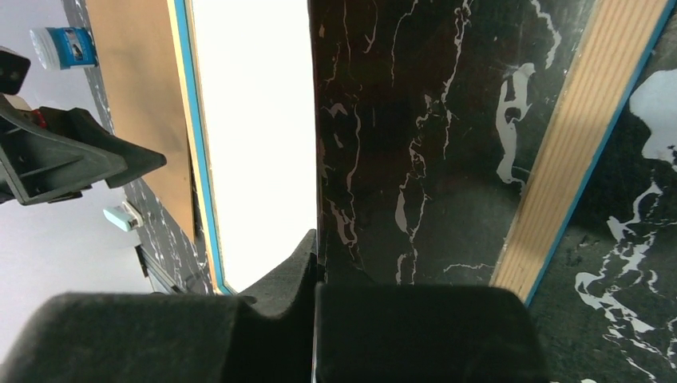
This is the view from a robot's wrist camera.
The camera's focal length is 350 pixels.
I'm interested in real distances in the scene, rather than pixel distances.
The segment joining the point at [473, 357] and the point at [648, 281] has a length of 0.15 m.
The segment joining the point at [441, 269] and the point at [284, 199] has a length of 0.15 m.
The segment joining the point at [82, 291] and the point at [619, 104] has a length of 1.01 m.
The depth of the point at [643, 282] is 0.14 m.
